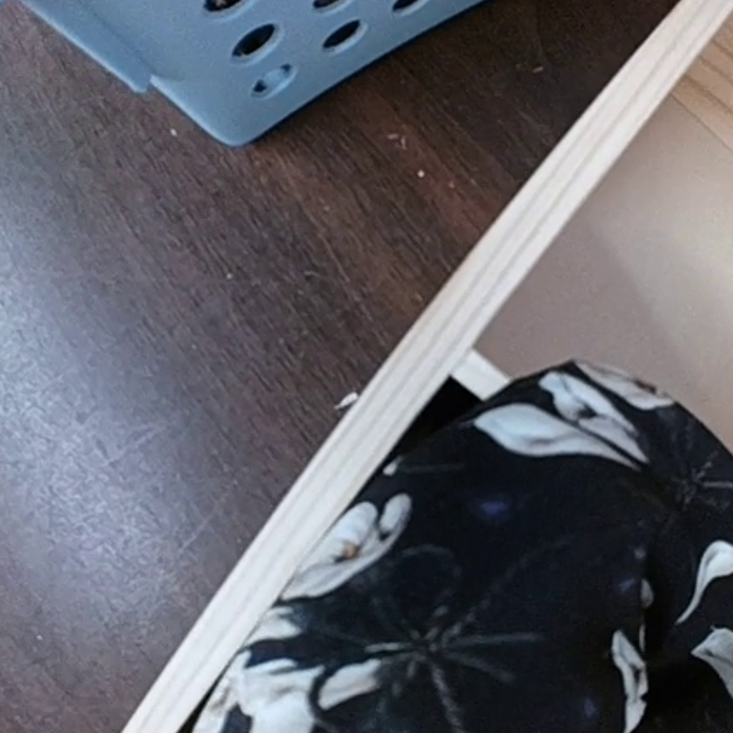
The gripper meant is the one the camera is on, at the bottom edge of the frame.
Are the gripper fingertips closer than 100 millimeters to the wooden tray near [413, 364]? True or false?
true
